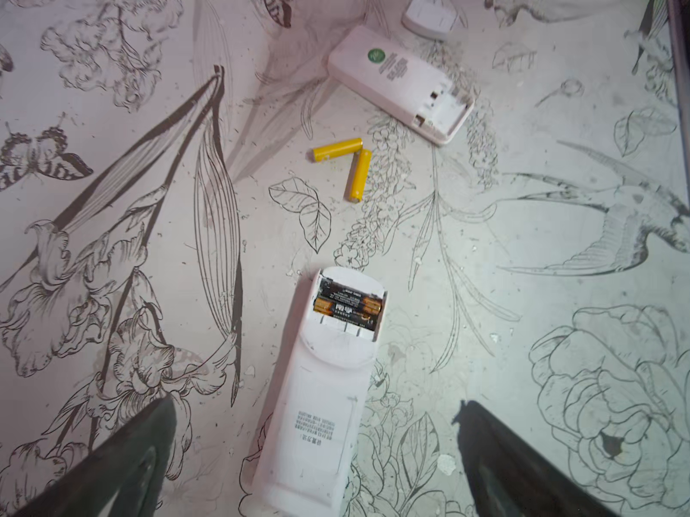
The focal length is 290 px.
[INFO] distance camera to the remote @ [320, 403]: 19.0 cm
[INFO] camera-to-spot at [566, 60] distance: 30.5 cm
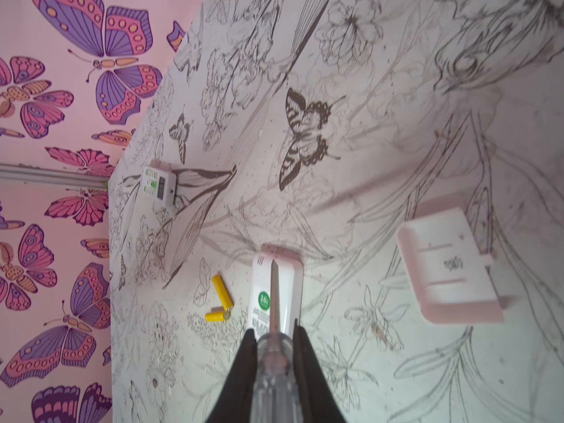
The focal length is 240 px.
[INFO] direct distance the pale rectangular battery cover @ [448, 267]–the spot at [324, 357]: 11.2 cm
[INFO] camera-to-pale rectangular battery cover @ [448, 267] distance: 13.9 cm
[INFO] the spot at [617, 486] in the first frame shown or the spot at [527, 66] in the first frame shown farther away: the spot at [527, 66] in the first frame shown
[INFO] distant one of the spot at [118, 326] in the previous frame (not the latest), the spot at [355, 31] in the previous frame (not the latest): the spot at [355, 31] in the previous frame (not the latest)
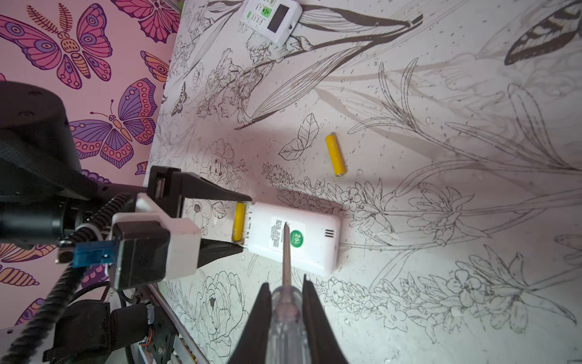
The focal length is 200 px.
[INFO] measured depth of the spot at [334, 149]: 21.6 cm
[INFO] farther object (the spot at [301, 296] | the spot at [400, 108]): the spot at [400, 108]
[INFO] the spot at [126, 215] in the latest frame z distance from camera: 13.1 cm
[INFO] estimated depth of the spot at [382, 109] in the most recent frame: 19.9 cm
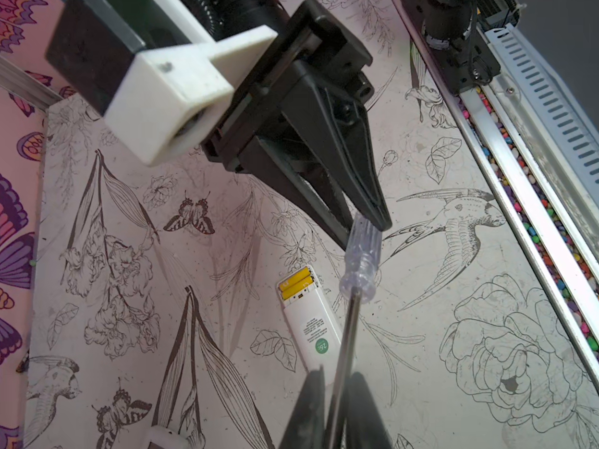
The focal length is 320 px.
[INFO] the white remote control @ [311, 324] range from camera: 39.3 cm
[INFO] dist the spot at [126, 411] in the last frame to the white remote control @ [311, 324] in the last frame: 27.8 cm
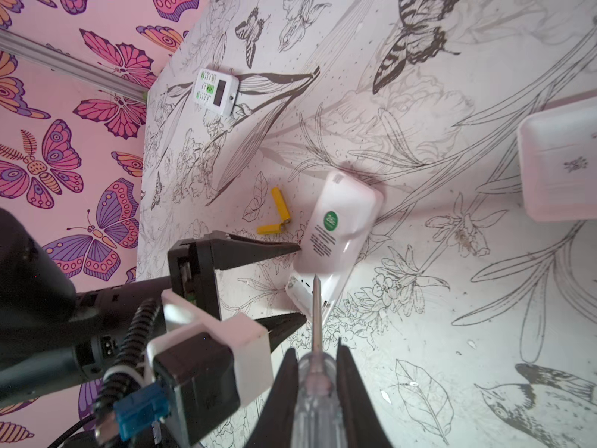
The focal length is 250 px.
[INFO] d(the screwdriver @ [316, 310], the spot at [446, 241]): 10.1 cm
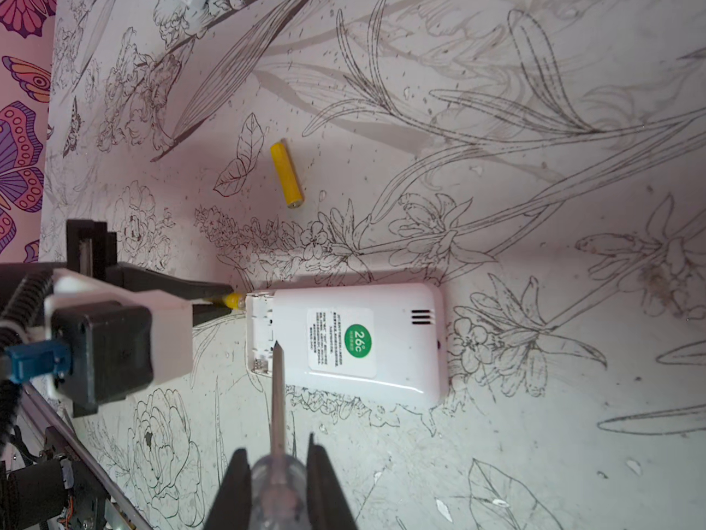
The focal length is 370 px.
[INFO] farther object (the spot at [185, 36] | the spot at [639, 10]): the spot at [185, 36]
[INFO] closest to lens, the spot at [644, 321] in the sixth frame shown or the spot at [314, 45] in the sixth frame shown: the spot at [644, 321] in the sixth frame shown
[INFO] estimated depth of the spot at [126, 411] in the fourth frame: 46.8 cm
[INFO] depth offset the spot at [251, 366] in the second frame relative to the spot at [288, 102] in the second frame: -15.5 cm
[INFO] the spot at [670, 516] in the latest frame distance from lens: 14.9 cm
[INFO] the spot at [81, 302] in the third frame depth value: 35.3 cm
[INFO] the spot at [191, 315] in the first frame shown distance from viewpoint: 20.6 cm
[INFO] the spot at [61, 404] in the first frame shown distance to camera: 18.1 cm
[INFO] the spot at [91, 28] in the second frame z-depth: 39.1 cm
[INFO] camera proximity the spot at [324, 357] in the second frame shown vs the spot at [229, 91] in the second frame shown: the spot at [324, 357] in the second frame shown
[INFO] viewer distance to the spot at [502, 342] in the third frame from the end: 33.3 cm
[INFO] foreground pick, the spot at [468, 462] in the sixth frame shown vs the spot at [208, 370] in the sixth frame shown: the spot at [468, 462] in the sixth frame shown
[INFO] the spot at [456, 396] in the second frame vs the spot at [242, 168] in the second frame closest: the spot at [456, 396] in the second frame
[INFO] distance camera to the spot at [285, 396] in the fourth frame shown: 40.0 cm
